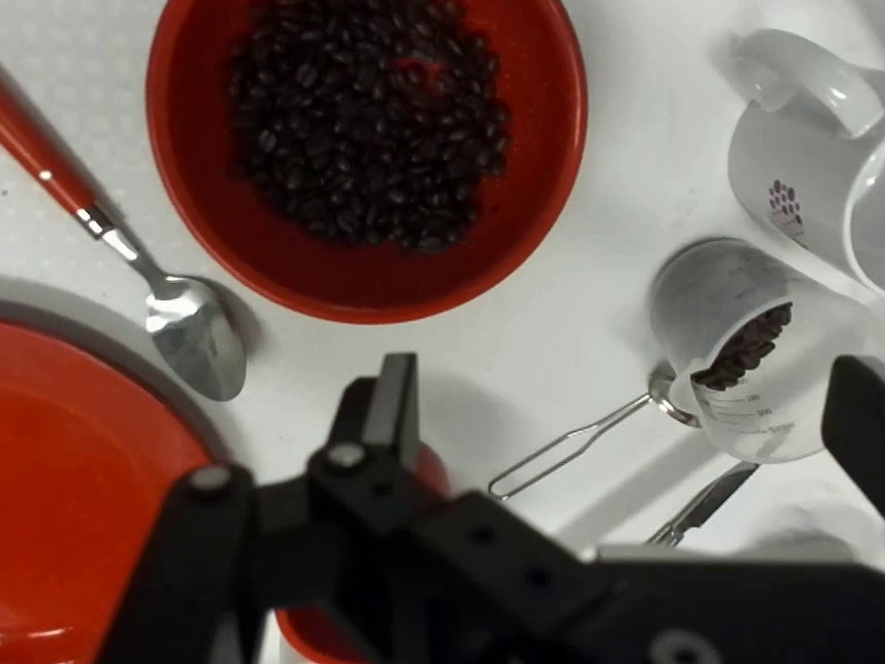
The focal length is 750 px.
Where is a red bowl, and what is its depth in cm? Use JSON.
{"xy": [369, 283], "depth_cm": 32.7}
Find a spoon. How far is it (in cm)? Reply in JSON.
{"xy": [186, 324], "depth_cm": 35.6}
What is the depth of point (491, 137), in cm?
33.2
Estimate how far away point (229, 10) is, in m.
0.294
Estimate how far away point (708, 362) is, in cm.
32.0
